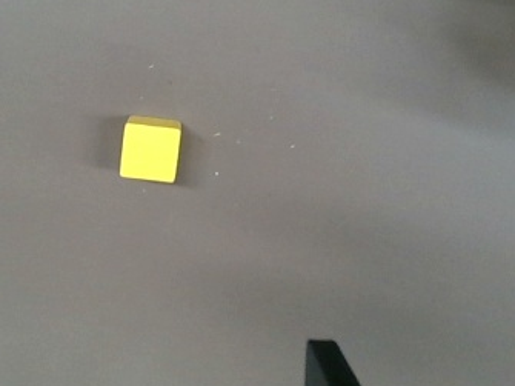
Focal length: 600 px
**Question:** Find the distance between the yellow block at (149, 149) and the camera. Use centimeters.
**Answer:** 52.5 cm.

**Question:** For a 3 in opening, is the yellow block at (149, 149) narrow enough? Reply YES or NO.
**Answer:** YES.

